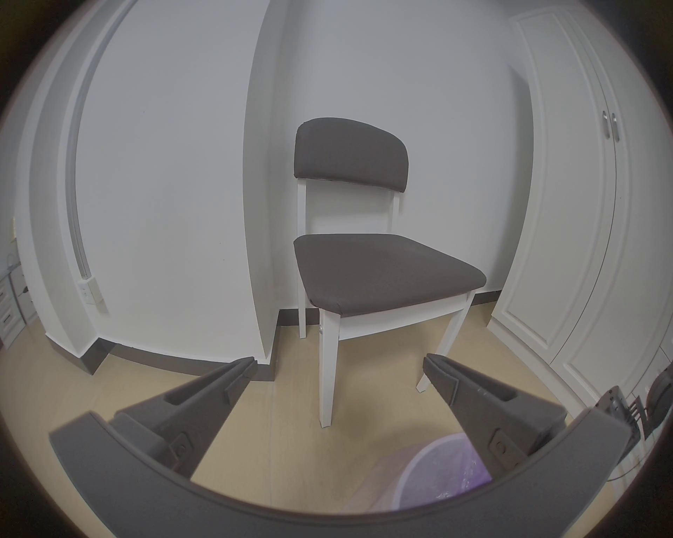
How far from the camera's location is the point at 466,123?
21.42 inches

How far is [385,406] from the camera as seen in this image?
46.1cm

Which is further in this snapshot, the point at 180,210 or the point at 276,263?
the point at 276,263

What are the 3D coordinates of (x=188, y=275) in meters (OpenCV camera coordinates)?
(-0.342, 0.012, 0.349)

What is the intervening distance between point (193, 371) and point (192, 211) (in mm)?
521

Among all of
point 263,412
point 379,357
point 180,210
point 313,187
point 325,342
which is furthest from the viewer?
point 379,357

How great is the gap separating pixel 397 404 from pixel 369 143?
0.81 meters

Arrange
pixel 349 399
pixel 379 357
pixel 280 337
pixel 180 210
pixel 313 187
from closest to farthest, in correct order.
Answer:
pixel 180 210
pixel 349 399
pixel 313 187
pixel 379 357
pixel 280 337

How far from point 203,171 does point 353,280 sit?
351mm

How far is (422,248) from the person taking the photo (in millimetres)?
476

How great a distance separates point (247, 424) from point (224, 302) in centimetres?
34.8

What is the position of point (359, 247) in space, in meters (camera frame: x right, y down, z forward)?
(0.057, -0.054, 0.432)

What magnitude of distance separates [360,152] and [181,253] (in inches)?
21.66

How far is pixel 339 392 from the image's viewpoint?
506 millimetres

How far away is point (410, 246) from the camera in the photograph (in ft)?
1.58

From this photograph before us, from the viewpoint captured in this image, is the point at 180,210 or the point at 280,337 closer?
the point at 180,210

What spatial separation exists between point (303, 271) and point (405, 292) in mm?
161

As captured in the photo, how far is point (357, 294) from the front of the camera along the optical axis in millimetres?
232

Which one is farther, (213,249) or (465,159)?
(465,159)

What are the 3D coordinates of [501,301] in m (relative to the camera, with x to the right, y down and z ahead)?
(0.822, 0.155, 0.699)

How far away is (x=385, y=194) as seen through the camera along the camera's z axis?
631 mm

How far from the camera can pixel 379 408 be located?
0.45 m

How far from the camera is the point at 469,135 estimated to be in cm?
56.8
